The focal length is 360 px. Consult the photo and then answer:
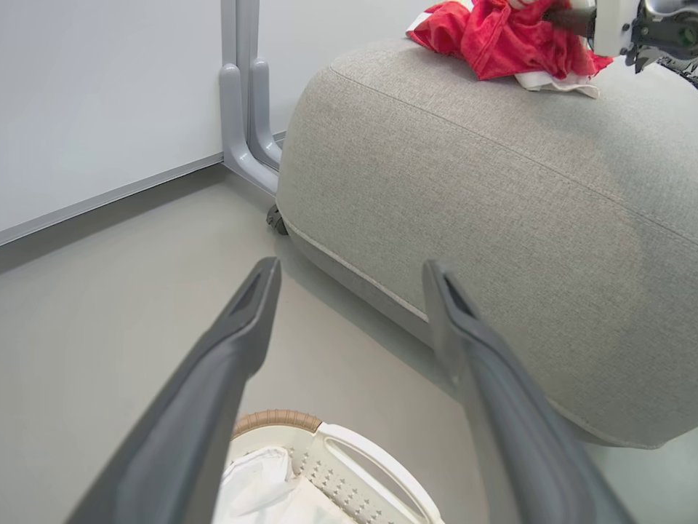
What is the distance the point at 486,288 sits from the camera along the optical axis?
37.5 cm

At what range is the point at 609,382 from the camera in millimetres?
336

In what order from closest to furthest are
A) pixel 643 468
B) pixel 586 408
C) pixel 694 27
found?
pixel 694 27
pixel 586 408
pixel 643 468

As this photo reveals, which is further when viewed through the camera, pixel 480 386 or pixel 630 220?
pixel 630 220

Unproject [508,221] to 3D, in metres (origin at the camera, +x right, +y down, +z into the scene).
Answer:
(0.153, -0.039, 0.341)

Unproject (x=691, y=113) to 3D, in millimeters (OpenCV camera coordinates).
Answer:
(445, -193, 448)

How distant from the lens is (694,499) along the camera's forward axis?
443 millimetres

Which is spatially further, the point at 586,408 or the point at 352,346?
the point at 352,346

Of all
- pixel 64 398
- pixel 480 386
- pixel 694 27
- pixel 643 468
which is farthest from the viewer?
pixel 643 468

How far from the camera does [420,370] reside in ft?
1.759

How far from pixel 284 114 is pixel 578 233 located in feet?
2.222

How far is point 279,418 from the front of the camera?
305 mm

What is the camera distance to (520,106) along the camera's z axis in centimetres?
36.7

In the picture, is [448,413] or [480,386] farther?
[448,413]

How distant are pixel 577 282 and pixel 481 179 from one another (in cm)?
13.1

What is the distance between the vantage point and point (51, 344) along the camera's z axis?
17.70 inches

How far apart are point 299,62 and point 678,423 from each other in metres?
0.840

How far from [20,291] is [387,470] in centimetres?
57.5

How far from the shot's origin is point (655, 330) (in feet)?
0.982

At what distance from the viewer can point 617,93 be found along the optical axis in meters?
0.429

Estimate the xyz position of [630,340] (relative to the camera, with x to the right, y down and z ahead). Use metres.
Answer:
(0.255, 0.071, 0.312)

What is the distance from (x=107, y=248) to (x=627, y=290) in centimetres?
71.4

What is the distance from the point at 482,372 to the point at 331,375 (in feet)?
1.487
